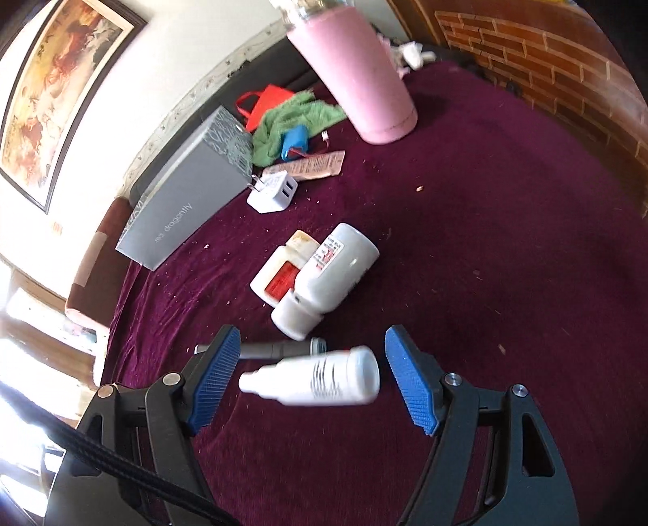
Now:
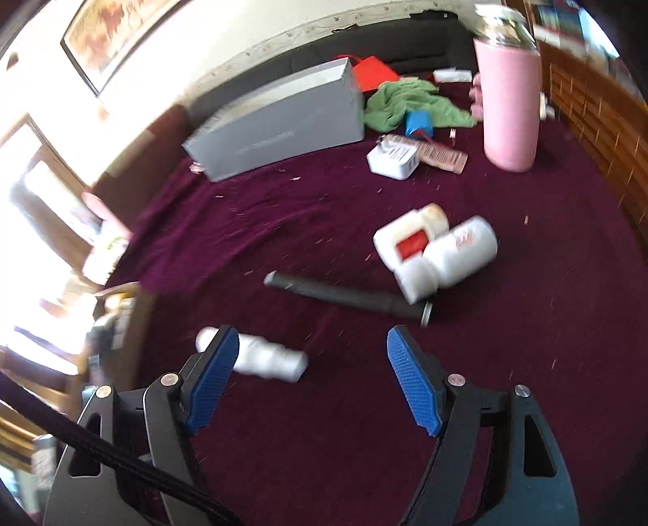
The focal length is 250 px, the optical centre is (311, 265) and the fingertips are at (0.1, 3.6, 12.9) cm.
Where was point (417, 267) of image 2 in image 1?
[288, 306]
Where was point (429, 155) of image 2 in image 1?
[305, 171]
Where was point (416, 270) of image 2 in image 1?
[287, 310]
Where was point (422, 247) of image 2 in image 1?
[293, 280]
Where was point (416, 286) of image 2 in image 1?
[293, 325]
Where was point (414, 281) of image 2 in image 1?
[289, 322]
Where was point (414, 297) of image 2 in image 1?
[298, 335]
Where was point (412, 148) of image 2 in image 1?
[282, 174]
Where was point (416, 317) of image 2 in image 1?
[305, 353]
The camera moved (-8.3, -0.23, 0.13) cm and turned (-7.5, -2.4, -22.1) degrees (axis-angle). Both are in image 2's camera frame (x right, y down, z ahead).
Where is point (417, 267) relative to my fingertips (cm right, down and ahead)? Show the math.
Match in image 1: (288, 306)
Lens distortion: small
With the camera's turn undone = (288, 306) rotated by (7.5, 2.4, 22.1) degrees = (291, 264)
Shift in x = 291 − 417 = -126 px
Pixels from centre = 291 − 311 = -20 px
Depth = (focal length × move right − pixels from centre × move ahead) ÷ shift = (250 × (-8.3) − (-20) × 0.13) ÷ (-126) = (-2075 − (-2.6)) ÷ (-126) = -2072.4 ÷ (-126) = 16.4 cm
Right of the camera ≈ 7.5 cm
Down from the camera ≈ 0.1 cm
Offset = (right, down, depth) − fingertips = (7.5, 0.1, 16.4) − (0.1, 3.6, 12.9) = (7.4, -3.5, 3.5) cm
If I closed now, would that point be between the fingertips? no
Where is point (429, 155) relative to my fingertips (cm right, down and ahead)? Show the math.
Match in image 1: (305, 171)
Lens distortion: too large to triangulate
Depth ≈ 23.4 cm
Right of the camera ≈ 13.0 cm
Down from the camera ≈ -12.2 cm
Offset = (right, down, depth) − fingertips = (13.0, -12.2, 23.4) − (0.1, 3.6, 12.9) = (12.9, -15.8, 10.5) cm
If I closed now, would that point be between the fingertips? no
